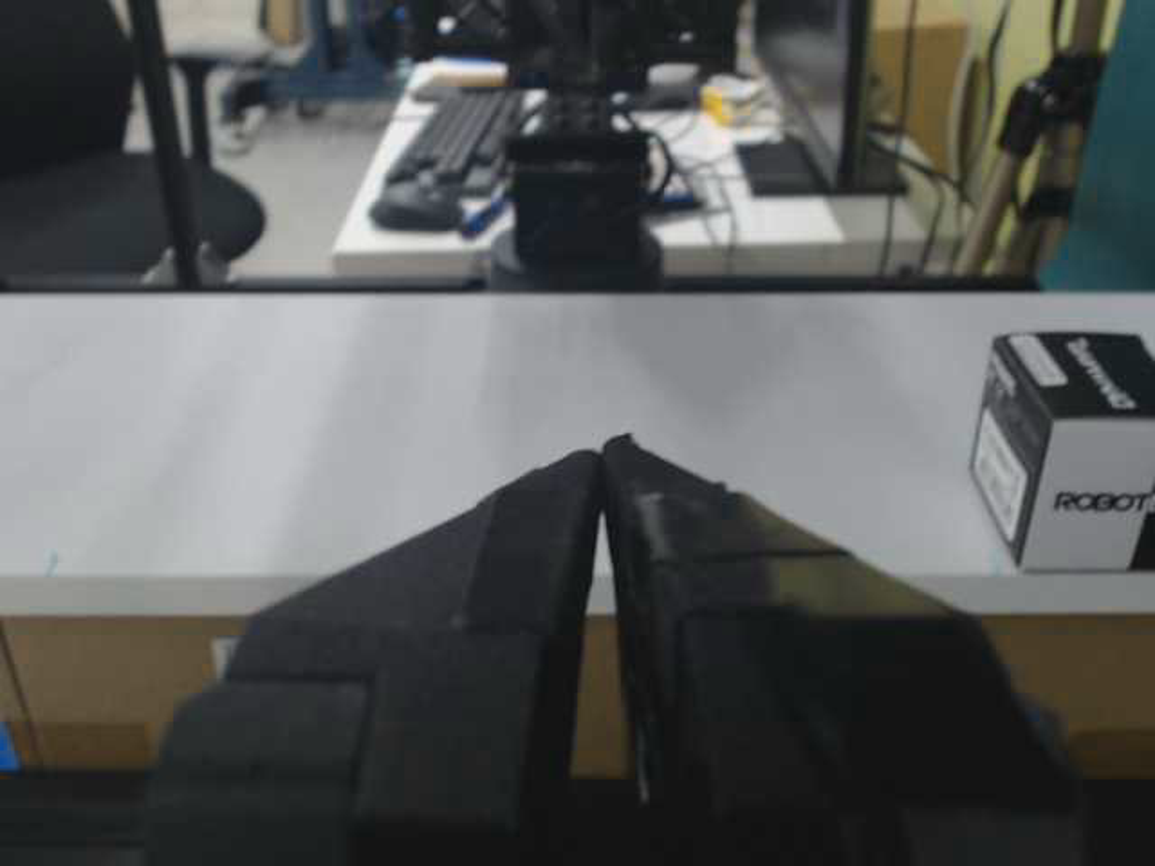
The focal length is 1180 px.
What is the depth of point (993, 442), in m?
0.39
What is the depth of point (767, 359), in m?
0.50
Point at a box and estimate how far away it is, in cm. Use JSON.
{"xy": [1069, 450], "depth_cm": 34.6}
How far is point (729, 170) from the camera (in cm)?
130.6
